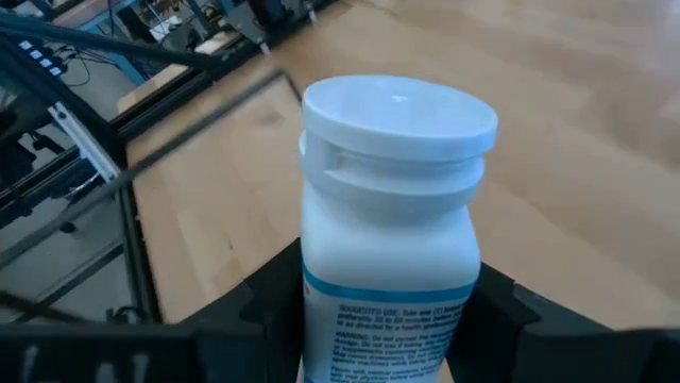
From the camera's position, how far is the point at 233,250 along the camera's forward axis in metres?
0.368

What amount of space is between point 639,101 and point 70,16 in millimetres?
1981

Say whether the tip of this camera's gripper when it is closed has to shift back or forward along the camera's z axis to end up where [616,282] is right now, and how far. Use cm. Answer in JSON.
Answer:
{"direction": "forward", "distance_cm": 12.4}

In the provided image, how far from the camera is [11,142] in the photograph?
1679 millimetres

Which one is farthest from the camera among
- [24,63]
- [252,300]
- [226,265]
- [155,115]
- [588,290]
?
[155,115]

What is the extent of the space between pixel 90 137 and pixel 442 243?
60.5cm

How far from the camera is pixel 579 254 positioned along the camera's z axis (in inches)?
9.91

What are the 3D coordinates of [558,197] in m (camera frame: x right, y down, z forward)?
(0.183, 0.008, 0.283)

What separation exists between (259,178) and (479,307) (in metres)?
0.374

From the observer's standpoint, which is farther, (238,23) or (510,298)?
(238,23)

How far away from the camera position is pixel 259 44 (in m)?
0.600

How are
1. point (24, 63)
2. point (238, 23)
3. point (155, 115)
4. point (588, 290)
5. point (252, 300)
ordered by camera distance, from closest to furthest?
1. point (252, 300)
2. point (588, 290)
3. point (24, 63)
4. point (155, 115)
5. point (238, 23)

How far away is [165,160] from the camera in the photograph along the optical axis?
520 mm

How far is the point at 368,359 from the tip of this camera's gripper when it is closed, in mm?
42

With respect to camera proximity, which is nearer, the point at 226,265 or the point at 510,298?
the point at 510,298

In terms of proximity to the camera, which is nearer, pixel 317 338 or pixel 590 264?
pixel 317 338

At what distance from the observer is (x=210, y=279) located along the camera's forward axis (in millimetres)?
356

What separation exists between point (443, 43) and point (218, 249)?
1.270 feet

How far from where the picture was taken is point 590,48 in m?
0.366

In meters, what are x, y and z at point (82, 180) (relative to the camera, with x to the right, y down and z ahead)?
(-0.446, -0.014, 0.587)

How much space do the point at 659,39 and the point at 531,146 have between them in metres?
0.181

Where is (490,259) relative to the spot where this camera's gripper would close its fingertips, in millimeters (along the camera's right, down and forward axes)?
(110, 38, 163)

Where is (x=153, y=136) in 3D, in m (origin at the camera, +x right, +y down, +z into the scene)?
(-0.314, -0.087, 0.575)

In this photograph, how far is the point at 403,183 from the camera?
62mm

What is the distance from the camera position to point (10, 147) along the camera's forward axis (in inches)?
67.67

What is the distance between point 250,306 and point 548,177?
310 millimetres

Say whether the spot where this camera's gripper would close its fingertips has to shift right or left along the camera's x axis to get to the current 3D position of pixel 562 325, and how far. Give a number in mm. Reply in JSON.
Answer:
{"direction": "right", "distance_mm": 25}
